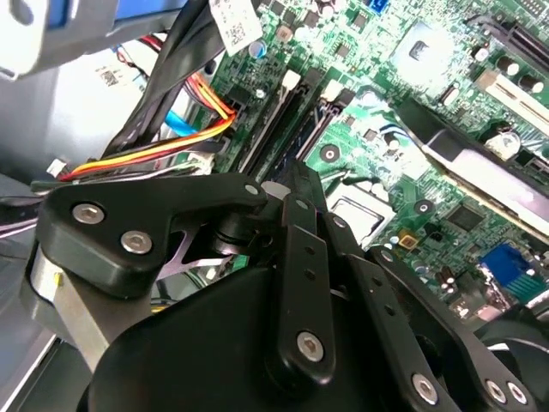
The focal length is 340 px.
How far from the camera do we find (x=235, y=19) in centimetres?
10.7

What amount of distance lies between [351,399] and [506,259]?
0.219 m

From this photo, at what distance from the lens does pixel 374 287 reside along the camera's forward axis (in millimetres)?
90

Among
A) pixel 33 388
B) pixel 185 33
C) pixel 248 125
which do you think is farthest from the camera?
pixel 33 388

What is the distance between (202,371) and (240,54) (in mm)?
161

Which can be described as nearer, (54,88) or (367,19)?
(367,19)

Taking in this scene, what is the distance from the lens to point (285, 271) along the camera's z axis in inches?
3.14

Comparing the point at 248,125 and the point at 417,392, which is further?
the point at 248,125

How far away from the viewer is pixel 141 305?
0.240ft

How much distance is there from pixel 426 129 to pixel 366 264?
6.7 centimetres

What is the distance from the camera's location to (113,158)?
155 millimetres

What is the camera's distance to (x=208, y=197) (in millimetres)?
100

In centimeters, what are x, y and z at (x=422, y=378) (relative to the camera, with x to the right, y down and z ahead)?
(3.0, 3.5, 6.7)

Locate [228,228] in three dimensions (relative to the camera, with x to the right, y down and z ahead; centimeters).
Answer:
(-1.4, 0.8, 10.8)

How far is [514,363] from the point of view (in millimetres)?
197

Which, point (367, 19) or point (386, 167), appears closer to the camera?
point (367, 19)

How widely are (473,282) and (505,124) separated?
118 millimetres

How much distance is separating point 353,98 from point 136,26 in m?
0.123

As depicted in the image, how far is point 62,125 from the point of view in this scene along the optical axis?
0.732 ft

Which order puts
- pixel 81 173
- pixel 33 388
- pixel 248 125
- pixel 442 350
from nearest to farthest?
1. pixel 442 350
2. pixel 81 173
3. pixel 248 125
4. pixel 33 388

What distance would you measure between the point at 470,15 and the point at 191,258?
0.172 meters

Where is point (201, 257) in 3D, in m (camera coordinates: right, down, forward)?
(-0.022, 0.017, 0.105)

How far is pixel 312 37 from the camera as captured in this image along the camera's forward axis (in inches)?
6.75
